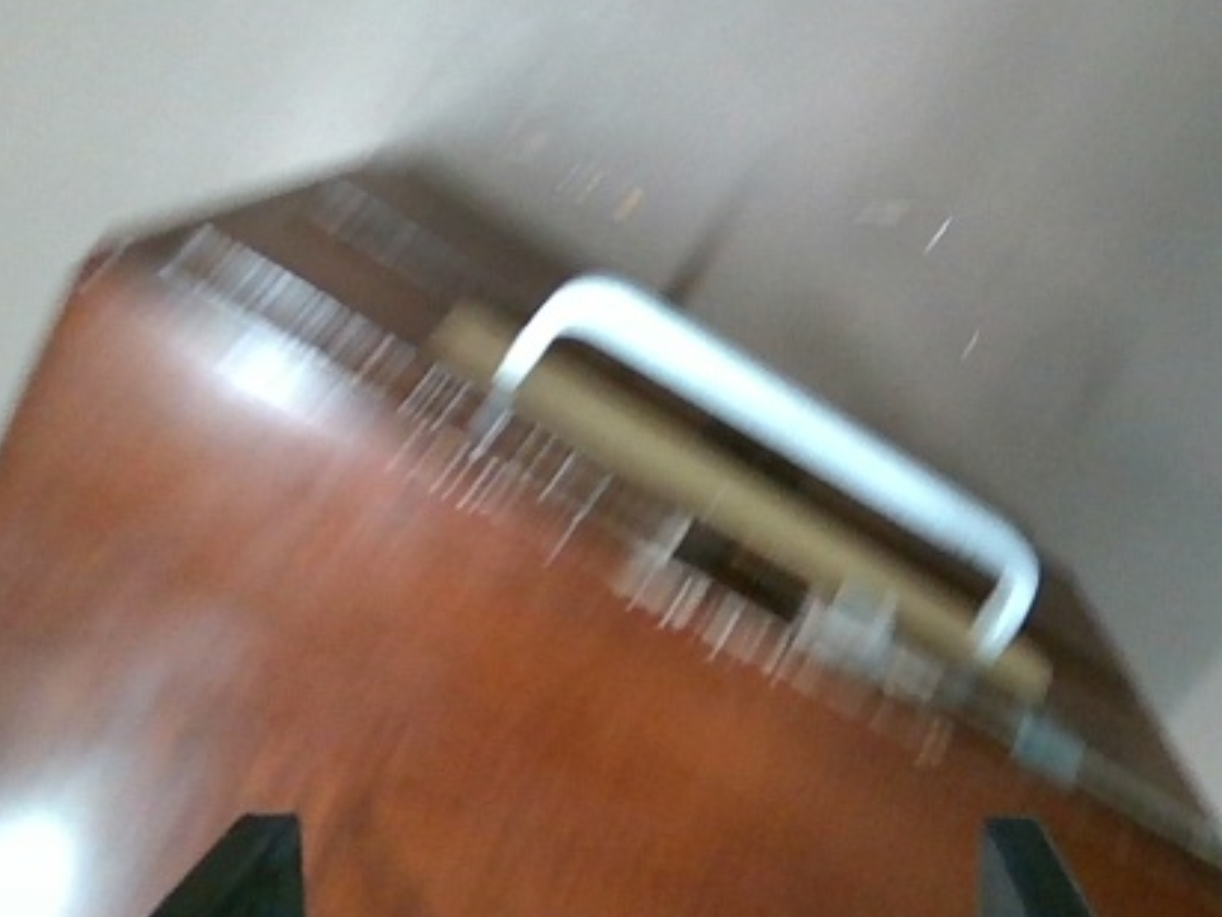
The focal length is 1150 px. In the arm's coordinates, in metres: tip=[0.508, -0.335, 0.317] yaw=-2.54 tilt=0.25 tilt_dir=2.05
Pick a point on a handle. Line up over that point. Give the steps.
Handle: at (603, 310)
Spot straight below the gripper: (712, 301)
Gap right in the image ≈ -0.026 m
Gap up in the image ≈ 0.033 m
Image right, in the arm's axes = (cos(yaw), sin(yaw)) = (cos(-2.54), sin(-2.54)) = (-0.824, -0.566)
Image up, in the arm's axes = (-sin(yaw), cos(yaw)) = (0.566, -0.824)
Move = gap right * image right + gap up * image up = -0.026 * (-0.824, -0.566) + 0.033 * (0.566, -0.824) = (0.040, -0.012) m
Target = tip + move = (0.508, -0.335) + (0.040, -0.012) = (0.548, -0.347) m
Length of the move = sqrt(0.040^2 + (-0.012)^2) = 0.042 m
Already lined up (within 0.02 m)? 0.042 >= 0.02, so no
